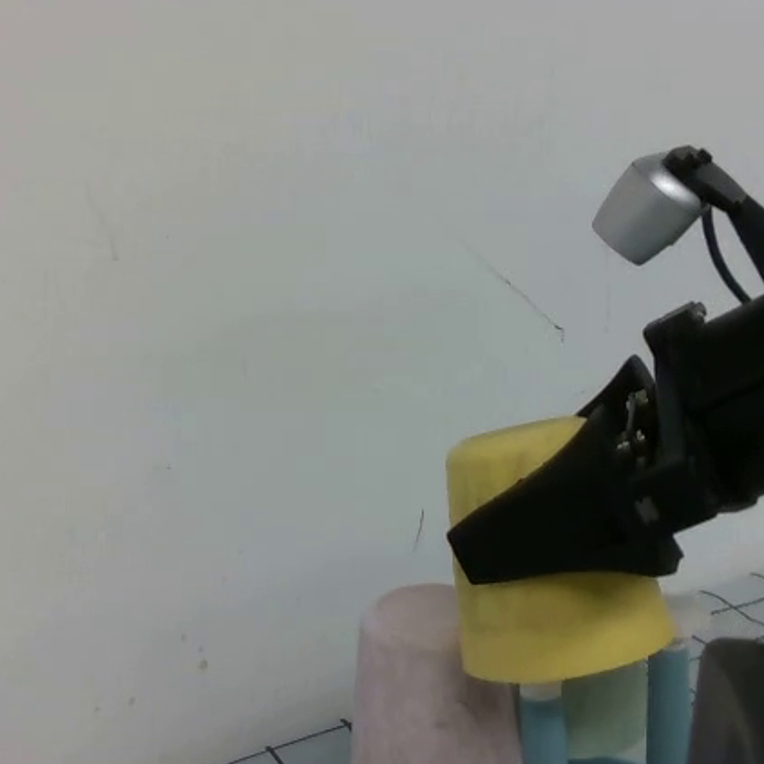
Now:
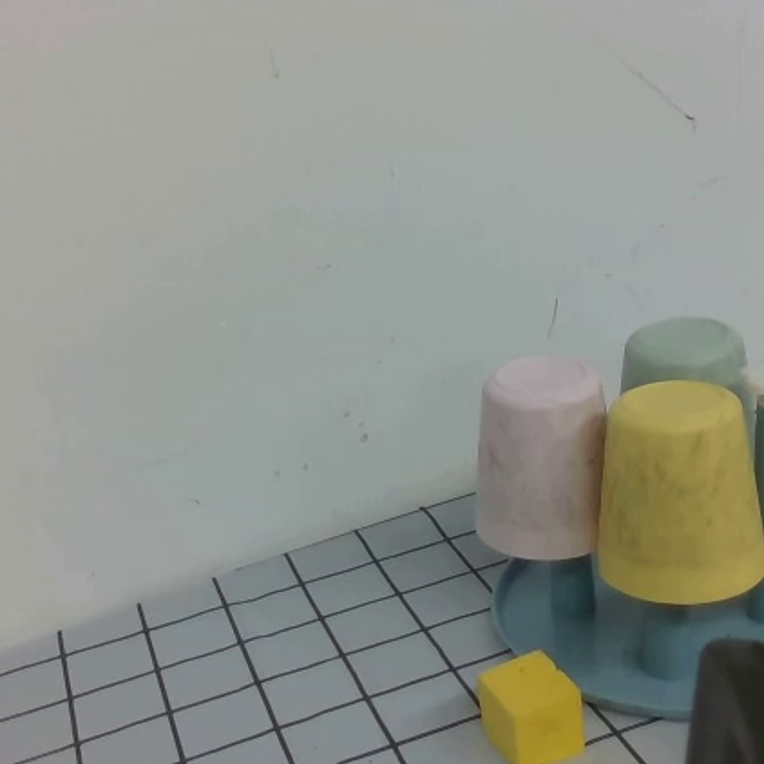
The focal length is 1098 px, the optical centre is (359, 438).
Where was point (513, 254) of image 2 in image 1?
[376, 461]
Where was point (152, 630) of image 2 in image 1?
out of view
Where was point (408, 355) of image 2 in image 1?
[257, 570]
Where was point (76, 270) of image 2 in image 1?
out of view
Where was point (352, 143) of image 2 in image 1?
[199, 335]
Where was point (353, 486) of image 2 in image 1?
[189, 723]
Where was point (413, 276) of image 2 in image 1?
[265, 481]
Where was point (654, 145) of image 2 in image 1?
[523, 354]
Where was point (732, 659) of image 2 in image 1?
on the gripper
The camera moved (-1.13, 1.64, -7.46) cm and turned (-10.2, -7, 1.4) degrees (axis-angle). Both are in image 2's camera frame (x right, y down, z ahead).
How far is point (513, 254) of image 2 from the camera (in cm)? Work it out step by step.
In image 1: (376, 461)
Lens distortion: small
Corrected for the turn = (376, 461) rotated by (10.2, 7, -1.4) degrees = (511, 261)
Parallax in y = 261 - 254 = 7 px, too small to triangulate
Depth ~ 67.7 cm
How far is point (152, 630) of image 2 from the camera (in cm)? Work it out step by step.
In image 1: out of view, so can't triangulate
Depth ~ 62.5 cm
